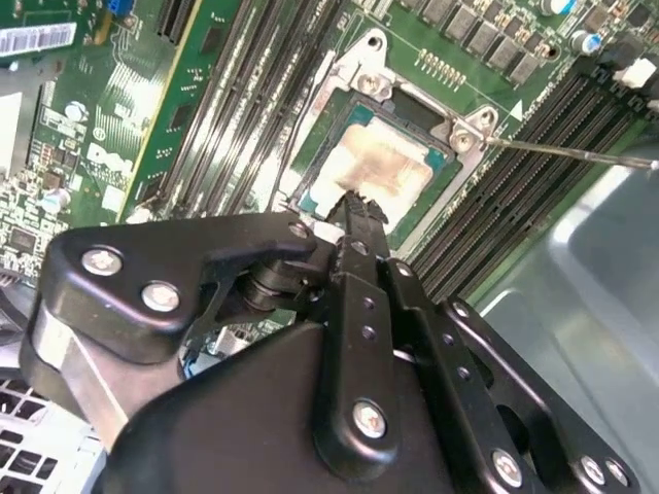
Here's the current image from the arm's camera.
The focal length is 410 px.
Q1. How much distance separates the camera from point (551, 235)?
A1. about 196 millimeters

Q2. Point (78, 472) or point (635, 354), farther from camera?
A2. point (78, 472)

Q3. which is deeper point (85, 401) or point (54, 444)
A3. point (54, 444)

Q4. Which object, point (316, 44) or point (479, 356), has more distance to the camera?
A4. point (316, 44)

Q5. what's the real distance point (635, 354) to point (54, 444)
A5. about 279 millimeters

